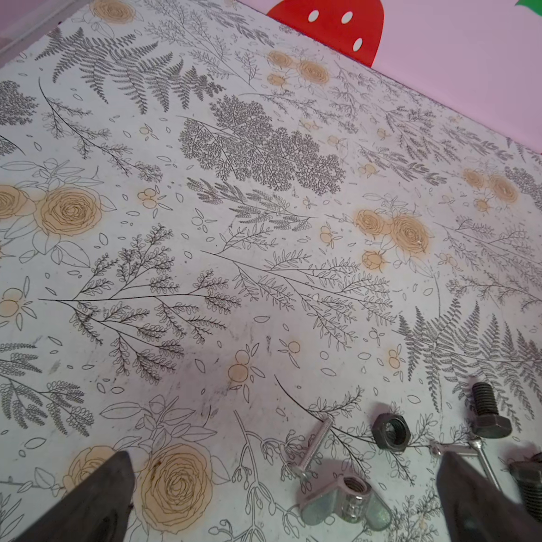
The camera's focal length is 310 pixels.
**How wide is the black nut at 390,430 from the gripper's point of view? Tell me briefly.**
The black nut at 390,430 measures 2.5 cm across.

**what is distance between the black nut at 390,430 and the silver screw at 298,468
Answer in a sentence.**
The actual distance between the black nut at 390,430 and the silver screw at 298,468 is close to 6.9 cm.

